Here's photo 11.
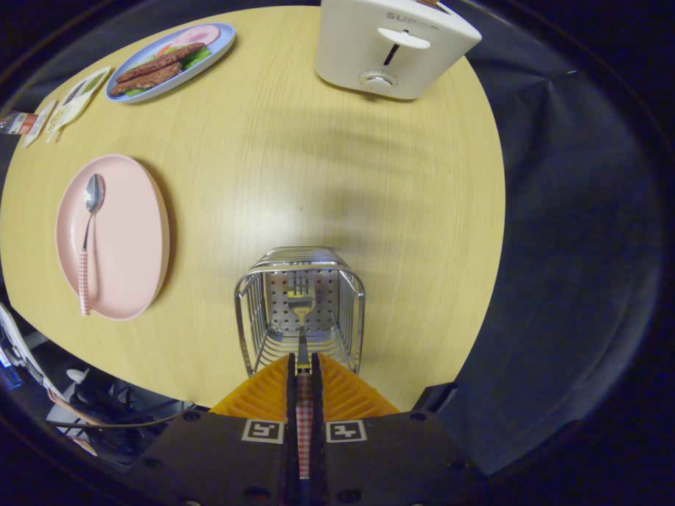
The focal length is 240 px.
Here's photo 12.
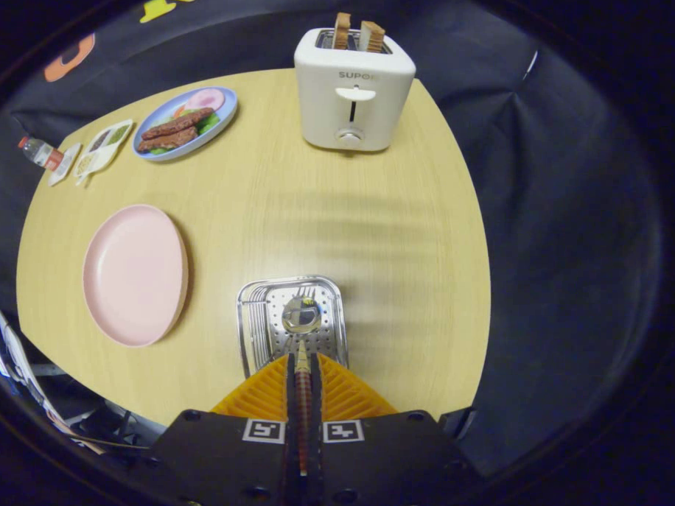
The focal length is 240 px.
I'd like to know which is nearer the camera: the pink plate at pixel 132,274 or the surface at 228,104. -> The pink plate at pixel 132,274.
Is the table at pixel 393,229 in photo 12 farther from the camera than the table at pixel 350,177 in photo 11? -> Yes.
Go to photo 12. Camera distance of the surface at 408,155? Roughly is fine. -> 0.31 metres.
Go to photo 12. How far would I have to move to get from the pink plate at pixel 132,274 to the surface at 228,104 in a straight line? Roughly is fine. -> 0.35 metres.
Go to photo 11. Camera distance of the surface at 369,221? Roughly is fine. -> 0.23 metres.
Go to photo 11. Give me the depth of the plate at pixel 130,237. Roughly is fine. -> 0.19 metres.
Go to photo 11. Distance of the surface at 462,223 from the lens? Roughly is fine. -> 0.25 metres.
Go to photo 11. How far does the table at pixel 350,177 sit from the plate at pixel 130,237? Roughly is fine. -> 0.26 metres.
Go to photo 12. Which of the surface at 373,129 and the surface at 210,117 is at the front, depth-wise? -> The surface at 373,129.
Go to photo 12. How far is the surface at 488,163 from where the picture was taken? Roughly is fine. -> 0.65 metres.
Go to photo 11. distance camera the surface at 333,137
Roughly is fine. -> 0.22 metres.
